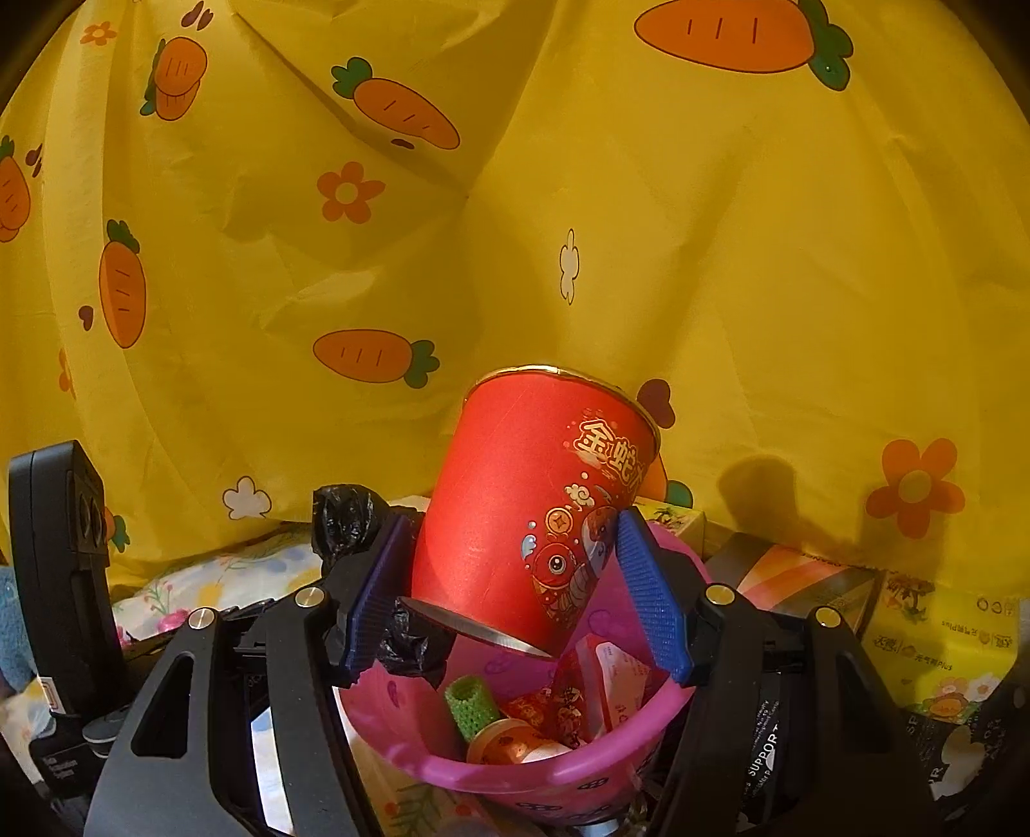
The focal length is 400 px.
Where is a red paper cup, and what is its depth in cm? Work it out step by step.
Position in the image: (552, 451)
Edges: (441, 473), (614, 538)
Span in pixels = √((614 - 441)² + (538 - 473)²) = 185 px
Physical span ≈ 5.7 cm
Distance from the camera = focal length × physical span / span in pixels = 400 × 5.7 / 185 = 12.3 cm
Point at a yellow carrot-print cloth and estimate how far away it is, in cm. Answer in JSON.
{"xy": [277, 228], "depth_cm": 41.1}
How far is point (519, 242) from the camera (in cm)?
42.0
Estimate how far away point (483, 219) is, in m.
0.456
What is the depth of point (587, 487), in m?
0.111
